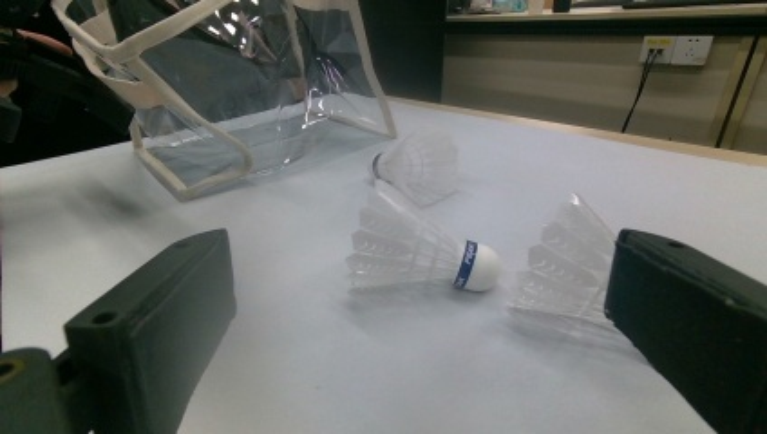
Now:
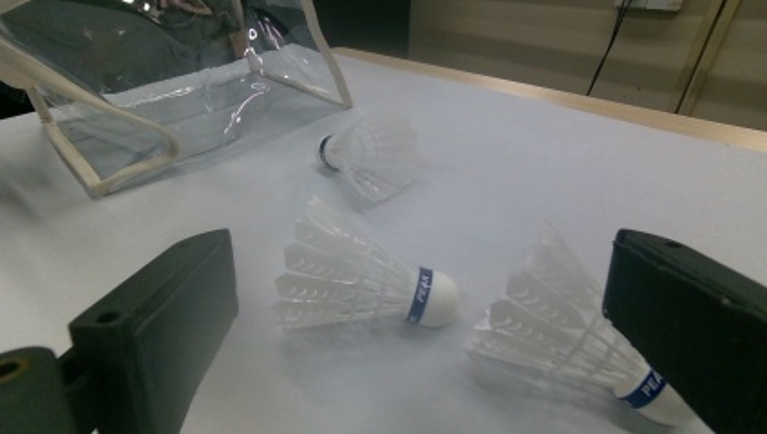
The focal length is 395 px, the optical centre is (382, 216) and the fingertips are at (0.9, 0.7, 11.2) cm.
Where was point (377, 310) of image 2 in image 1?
[428, 277]
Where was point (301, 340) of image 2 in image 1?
[365, 300]
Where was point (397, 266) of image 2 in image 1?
[445, 244]
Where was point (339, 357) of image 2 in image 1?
[397, 312]
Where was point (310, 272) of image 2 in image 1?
[372, 252]
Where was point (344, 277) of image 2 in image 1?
[401, 254]
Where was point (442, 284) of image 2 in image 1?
[485, 255]
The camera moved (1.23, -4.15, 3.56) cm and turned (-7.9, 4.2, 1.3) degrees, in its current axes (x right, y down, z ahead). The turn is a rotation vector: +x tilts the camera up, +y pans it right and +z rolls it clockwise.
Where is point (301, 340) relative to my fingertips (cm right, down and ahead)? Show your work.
In image 1: (365, 300)
Lens distortion: small
With the camera's turn undone = (365, 300) rotated by (7.9, -4.2, -1.3) degrees = (338, 245)
Disparity in y = 245 - 340 = -95 px
Pixels from centre = 245 - 216 = 29 px
Depth = (focal length * move down - pixels from centre * move ahead) / disparity = (395 * (-4.15) - 29 * 3.56) / (-95) = (-1639.25 - 103.24) / (-95) = -1742.49 / (-95) = 18.3 cm
Right of the camera = (x - centre x) * depth / focal length = (301 - 382) * 18.3 / 395 = -3.8 cm
Down from the camera = (y - centre y) * depth / focal length = (340 - 216) * 18.3 / 395 = 5.7 cm
From the fingertips = (right, down, depth) - fingertips = (-3.8, 5.7, 18.3) - (0.9, 0.7, 11.2) = (-4.7, 5.0, 7.1) cm
Between the fingers? no
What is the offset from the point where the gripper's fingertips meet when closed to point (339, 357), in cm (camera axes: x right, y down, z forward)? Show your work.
In image 1: (397, 312)
Lens distortion: small
With the camera's turn undone = (397, 312) rotated by (7.9, -4.2, -1.3) degrees = (369, 256)
Disparity in y = 256 - 357 = -101 px
Pixels from centre = 256 - 216 = 40 px
Depth = (focal length * move down - pixels from centre * move ahead) / disparity = (395 * (-4.15) - 40 * 3.56) / (-101) = (-1639.25 - 142.4) / (-101) = -1781.65 / (-101) = 17.6 cm
Right of the camera = (x - centre x) * depth / focal length = (339 - 382) * 17.6 / 395 = -1.9 cm
Down from the camera = (y - centre y) * depth / focal length = (357 - 216) * 17.6 / 395 = 6.3 cm
From the fingertips = (right, down, depth) - fingertips = (-1.9, 6.3, 17.6) - (0.9, 0.7, 11.2) = (-2.8, 5.6, 6.4) cm
Between the fingers? no
